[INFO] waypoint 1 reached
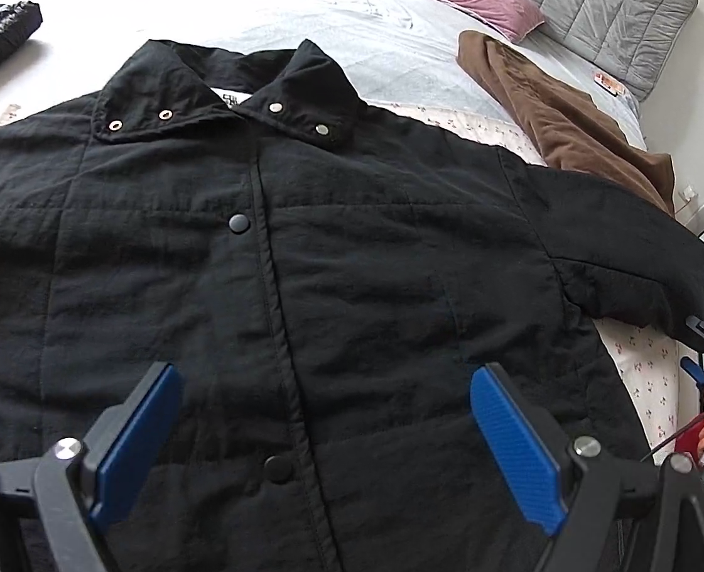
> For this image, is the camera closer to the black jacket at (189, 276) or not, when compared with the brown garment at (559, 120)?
yes
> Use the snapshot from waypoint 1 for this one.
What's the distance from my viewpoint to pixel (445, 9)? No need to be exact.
876 mm
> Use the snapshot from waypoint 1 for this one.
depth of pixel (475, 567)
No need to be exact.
170 mm
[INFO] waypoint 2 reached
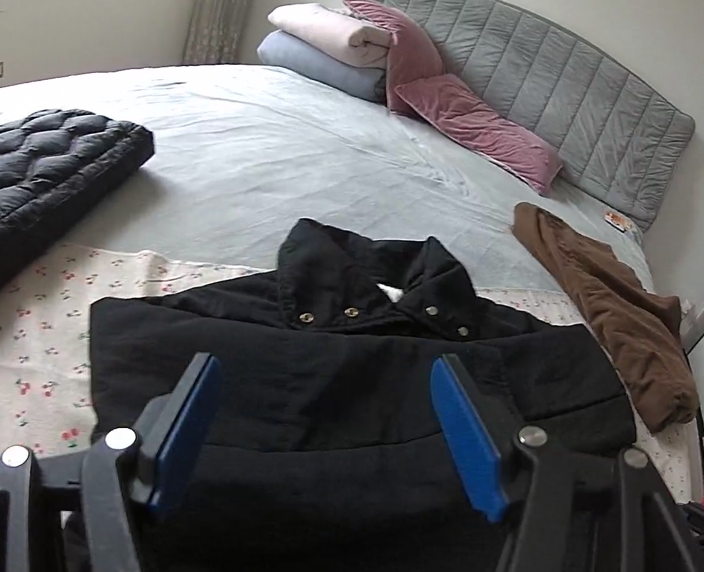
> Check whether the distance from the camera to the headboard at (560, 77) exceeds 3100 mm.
no
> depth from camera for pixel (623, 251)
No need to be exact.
1028 mm
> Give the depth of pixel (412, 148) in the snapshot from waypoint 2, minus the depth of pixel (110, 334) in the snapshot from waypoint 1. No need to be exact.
848 mm
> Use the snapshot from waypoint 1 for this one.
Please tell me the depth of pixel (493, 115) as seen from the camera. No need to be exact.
505 mm
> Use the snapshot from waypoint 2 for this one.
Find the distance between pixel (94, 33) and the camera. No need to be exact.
1352 mm
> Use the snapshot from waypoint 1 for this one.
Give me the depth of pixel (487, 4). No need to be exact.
882 mm
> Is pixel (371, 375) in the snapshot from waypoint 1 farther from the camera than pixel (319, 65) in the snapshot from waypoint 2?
no
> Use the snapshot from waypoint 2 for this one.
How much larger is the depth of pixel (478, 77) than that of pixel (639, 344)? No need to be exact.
879 mm
